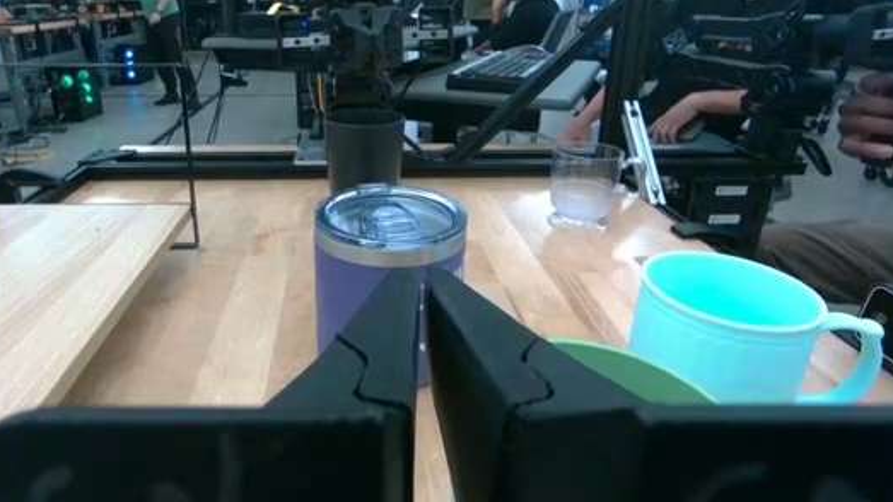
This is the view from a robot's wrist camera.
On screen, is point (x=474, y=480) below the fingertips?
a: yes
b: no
a
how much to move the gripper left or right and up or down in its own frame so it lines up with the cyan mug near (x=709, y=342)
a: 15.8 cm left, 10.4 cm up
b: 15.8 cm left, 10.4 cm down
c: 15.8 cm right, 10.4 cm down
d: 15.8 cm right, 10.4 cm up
c
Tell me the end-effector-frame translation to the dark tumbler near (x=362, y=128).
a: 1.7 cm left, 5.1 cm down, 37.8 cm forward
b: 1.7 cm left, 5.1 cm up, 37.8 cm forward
a
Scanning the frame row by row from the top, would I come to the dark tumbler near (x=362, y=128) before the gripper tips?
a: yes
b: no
a
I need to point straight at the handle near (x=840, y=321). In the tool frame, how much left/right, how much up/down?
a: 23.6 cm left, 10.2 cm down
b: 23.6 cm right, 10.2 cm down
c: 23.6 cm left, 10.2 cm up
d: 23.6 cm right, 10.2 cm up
b
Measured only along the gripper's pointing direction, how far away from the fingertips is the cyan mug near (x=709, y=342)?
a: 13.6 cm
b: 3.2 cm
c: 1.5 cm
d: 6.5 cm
a
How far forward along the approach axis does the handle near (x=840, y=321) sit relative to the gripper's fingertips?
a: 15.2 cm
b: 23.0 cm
a
